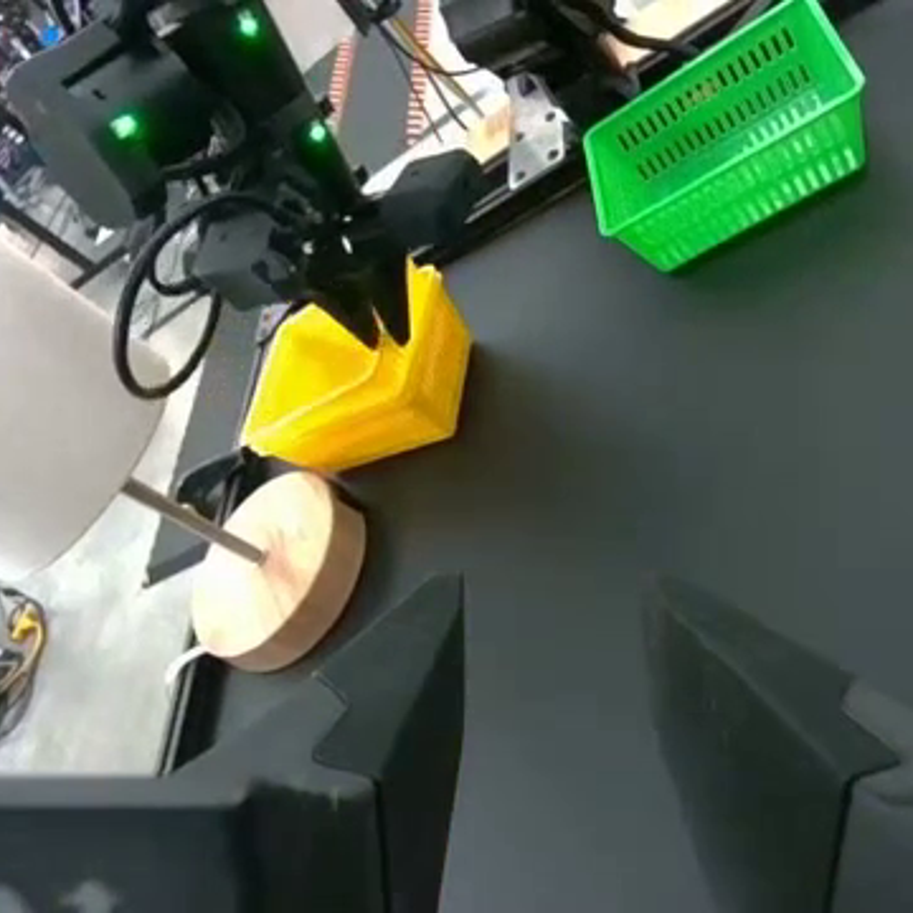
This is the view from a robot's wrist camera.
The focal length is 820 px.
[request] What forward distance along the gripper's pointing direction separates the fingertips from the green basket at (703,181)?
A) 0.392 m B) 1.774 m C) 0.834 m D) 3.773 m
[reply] A
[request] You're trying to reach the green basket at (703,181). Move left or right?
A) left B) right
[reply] B
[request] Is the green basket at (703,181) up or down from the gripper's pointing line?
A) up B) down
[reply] A
